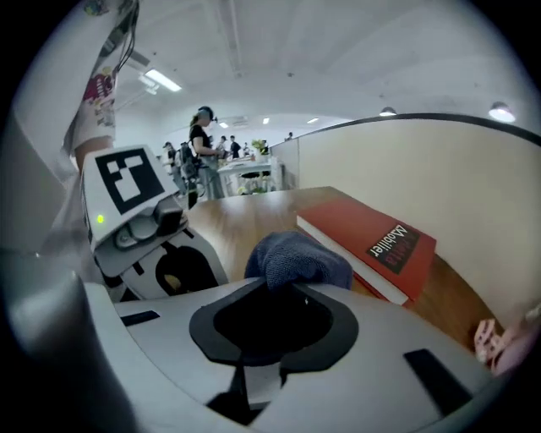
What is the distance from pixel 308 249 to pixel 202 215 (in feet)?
1.26

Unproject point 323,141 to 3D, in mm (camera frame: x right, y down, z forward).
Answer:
(224, -358, 557)

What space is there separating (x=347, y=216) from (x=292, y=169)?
98.9 centimetres

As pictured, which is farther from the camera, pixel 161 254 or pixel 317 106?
pixel 317 106

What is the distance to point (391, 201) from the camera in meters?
0.27

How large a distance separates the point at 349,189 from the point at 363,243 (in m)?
0.33

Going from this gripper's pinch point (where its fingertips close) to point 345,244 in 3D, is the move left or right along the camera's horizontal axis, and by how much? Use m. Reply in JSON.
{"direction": "right", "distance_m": 0.107}

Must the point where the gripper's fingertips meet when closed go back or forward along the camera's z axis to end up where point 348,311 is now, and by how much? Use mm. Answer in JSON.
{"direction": "back", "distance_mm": 53}

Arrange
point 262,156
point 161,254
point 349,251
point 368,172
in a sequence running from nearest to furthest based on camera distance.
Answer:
point 161,254
point 349,251
point 368,172
point 262,156

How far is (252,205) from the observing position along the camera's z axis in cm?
41.3

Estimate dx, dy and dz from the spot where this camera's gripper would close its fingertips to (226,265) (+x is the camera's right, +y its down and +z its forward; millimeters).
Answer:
(-79, 32, 90)

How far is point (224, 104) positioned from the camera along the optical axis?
3.09 metres

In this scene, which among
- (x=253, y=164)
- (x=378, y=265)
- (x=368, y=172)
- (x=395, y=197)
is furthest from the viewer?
(x=253, y=164)

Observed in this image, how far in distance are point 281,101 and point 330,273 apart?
4877 millimetres

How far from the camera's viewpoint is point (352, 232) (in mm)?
197

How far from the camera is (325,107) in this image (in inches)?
134.82

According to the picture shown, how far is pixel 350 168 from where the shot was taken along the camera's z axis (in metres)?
0.41

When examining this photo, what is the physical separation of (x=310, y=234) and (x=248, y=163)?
1.60 meters

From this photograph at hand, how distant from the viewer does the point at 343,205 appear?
29.2cm

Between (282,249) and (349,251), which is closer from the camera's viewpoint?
(282,249)

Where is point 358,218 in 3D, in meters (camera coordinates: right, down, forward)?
(0.166, 0.009, 0.235)

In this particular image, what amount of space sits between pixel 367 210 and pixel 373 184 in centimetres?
12.2

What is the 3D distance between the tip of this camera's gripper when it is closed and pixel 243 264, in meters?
0.11

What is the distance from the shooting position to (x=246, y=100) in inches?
122.94

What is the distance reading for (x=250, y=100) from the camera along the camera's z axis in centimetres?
314.8

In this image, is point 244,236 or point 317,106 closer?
point 244,236

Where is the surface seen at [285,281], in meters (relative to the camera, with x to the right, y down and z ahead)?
(0.006, 0.051, 0.090)
